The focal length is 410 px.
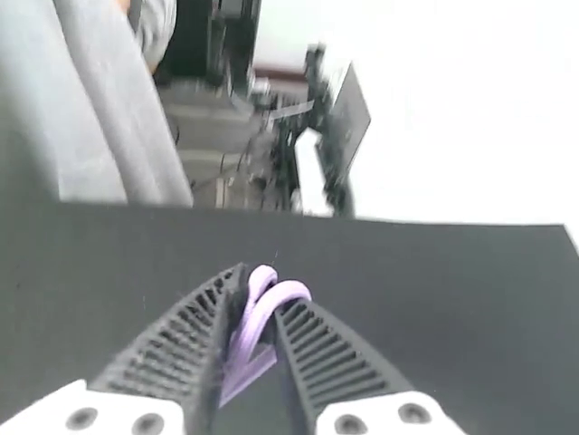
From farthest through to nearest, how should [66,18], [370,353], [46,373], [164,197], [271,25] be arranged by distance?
[271,25]
[164,197]
[66,18]
[46,373]
[370,353]

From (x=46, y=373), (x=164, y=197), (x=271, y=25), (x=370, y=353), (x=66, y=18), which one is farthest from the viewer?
(x=271, y=25)

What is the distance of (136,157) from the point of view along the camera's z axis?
561mm

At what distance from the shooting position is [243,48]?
73.17 inches

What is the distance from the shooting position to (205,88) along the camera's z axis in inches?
72.31

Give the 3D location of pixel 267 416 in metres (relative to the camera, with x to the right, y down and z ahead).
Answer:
(-0.013, 0.160, 0.320)

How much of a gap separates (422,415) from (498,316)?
1.225 ft

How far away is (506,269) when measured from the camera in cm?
42.8

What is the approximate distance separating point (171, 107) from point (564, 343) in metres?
1.66

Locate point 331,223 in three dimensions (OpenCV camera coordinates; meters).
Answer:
(0.051, 0.012, 0.438)

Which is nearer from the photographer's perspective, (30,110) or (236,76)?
(30,110)

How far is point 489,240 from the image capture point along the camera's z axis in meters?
0.45

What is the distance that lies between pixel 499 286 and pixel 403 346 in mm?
130

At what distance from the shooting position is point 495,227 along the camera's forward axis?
1.509 feet

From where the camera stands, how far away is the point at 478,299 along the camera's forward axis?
0.40m

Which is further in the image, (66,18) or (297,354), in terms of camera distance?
(66,18)

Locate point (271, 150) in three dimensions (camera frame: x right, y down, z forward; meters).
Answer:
(-0.051, -0.248, 1.649)

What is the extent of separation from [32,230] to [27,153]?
11.7 cm

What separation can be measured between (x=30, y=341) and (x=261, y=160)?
1334mm

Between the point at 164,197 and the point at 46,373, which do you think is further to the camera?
the point at 164,197

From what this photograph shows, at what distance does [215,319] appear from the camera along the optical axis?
10.5 centimetres

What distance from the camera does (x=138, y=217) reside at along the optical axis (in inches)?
16.21

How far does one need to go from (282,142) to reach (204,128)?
0.34 m
